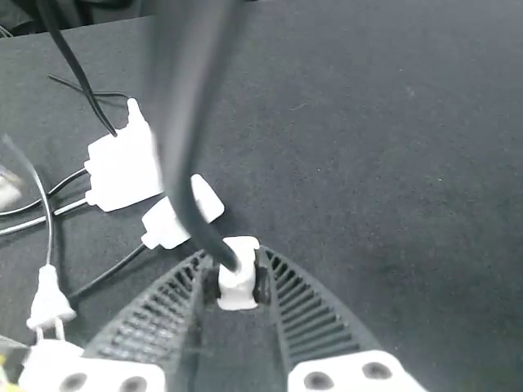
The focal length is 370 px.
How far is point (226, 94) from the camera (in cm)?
30.4
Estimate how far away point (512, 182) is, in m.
0.232
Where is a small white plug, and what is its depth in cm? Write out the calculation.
Location: (51, 309)
Edge pixels: (34, 299), (72, 308)
Span in pixels = √((72 − 34)² + (308 − 299)²) = 39 px
Actual span ≈ 2.2 cm
Depth = focal length × actual span ÷ span in pixels = 370 × 2.2 ÷ 39 = 20.9 cm
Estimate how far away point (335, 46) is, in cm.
31.1
